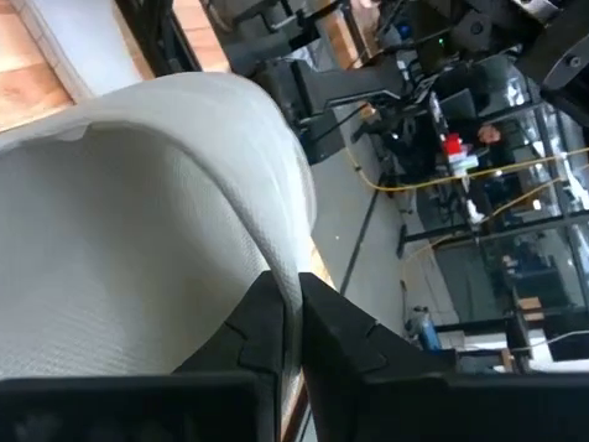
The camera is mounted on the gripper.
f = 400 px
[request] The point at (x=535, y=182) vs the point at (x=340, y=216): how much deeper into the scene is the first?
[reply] about 102cm
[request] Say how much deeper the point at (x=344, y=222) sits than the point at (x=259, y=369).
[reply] about 328cm
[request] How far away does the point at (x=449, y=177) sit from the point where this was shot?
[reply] about 405cm
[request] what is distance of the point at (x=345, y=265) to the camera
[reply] about 313cm
